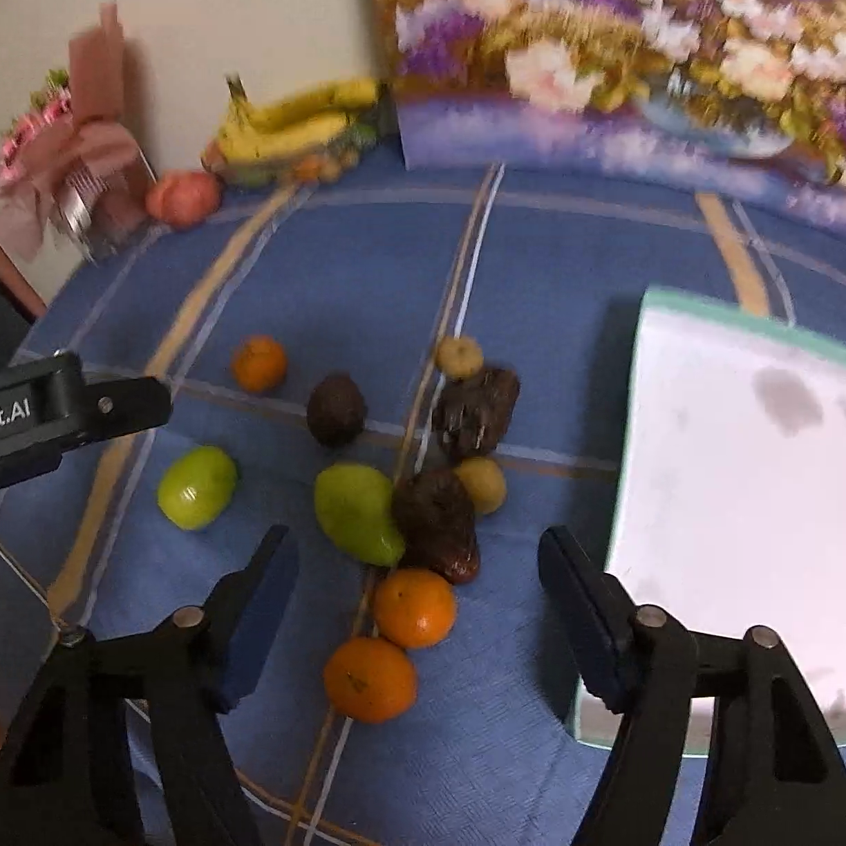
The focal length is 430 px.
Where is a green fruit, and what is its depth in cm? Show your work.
Location: (353, 495)
Edges: (347, 463), (366, 562)
Size in the image = sqrt((366 - 347)^2 + (562 - 463)^2) = 101 px
True size ≈ 4.6 cm
Distance = focal length * true size / size in the image = 430 * 4.6 / 101 = 19.6 cm
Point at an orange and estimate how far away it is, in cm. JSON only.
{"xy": [368, 675], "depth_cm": 14.3}
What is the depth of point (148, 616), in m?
0.198
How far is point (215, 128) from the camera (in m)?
0.431
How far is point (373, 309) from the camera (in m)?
0.276
